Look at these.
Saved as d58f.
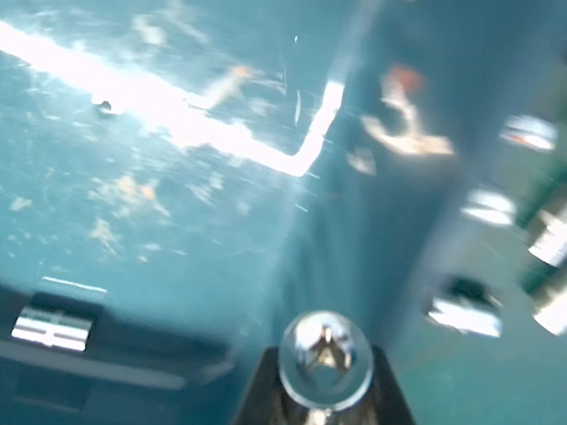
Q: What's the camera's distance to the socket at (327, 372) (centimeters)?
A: About 9.0 cm.
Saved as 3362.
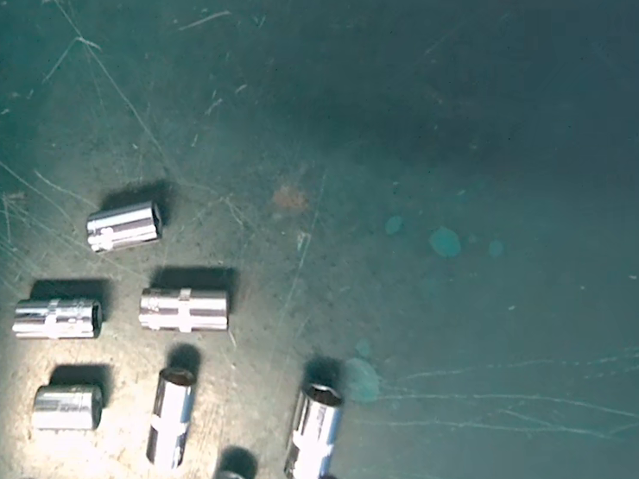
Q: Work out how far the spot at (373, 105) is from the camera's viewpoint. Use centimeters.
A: That's 17.4 cm.
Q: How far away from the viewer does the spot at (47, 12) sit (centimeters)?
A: Its depth is about 15.8 cm.
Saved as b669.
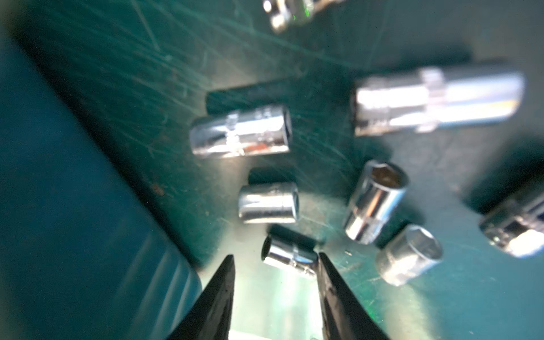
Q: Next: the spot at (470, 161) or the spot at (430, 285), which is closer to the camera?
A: The spot at (470, 161) is closer to the camera.
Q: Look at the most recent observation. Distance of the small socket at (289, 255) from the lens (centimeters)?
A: The depth is 8.6 cm.
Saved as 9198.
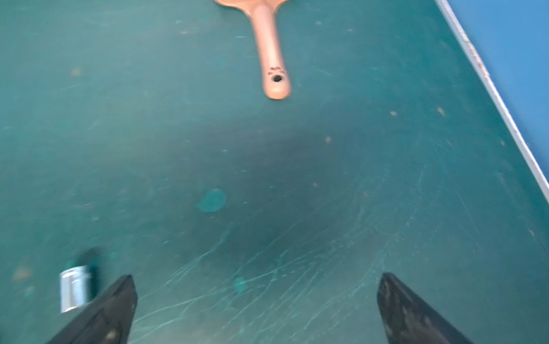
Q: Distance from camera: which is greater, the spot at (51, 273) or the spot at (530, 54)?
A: The spot at (530, 54) is the more distant one.
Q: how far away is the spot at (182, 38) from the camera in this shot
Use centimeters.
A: 22.4 cm, roughly.
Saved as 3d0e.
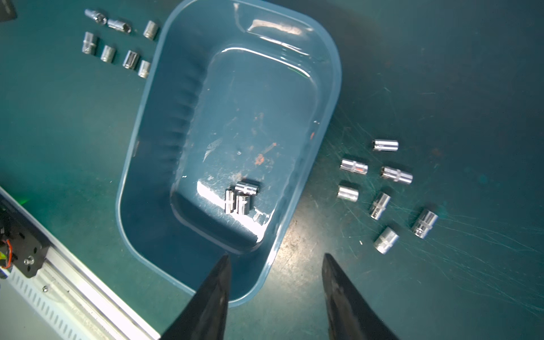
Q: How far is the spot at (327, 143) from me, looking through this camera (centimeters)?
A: Around 20.9 cm.
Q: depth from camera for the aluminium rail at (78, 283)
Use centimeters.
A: Close to 30.2 cm.
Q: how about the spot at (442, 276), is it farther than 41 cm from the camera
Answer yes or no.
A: No.
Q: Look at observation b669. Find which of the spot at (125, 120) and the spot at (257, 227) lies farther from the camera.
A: the spot at (257, 227)
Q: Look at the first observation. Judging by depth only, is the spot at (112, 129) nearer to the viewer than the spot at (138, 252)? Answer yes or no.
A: Yes.
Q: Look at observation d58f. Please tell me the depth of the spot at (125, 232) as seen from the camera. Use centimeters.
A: Roughly 17.1 cm.
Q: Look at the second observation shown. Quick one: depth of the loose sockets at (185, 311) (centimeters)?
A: Estimated at 16.7 cm.
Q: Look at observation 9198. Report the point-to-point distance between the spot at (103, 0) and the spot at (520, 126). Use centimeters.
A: ~39.0 cm
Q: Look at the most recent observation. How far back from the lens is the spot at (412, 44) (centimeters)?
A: It's about 18.7 cm away.
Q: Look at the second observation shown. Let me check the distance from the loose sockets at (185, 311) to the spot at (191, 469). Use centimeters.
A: approx 5.4 cm
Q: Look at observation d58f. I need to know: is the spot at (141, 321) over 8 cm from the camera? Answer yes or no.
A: Yes.
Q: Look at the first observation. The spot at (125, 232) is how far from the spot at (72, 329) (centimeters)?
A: About 5.1 cm apart.
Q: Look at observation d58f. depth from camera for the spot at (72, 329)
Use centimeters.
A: 19.7 cm, roughly.
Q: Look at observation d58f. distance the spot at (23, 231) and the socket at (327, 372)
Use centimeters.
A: It's about 13.1 cm.
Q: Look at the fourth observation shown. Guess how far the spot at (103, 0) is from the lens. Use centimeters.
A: Around 23.0 cm.
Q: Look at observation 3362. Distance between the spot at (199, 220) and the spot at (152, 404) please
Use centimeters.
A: That's roughly 5.8 cm.
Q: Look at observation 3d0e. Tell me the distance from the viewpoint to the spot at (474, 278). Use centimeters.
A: I'd say 18.6 cm.
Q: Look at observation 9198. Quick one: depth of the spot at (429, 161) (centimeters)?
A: I'd estimate 21.5 cm.
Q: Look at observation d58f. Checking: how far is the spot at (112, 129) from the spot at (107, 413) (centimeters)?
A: Looks like 10.8 cm.
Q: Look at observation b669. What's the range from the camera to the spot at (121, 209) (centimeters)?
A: I'd estimate 7.2 cm.
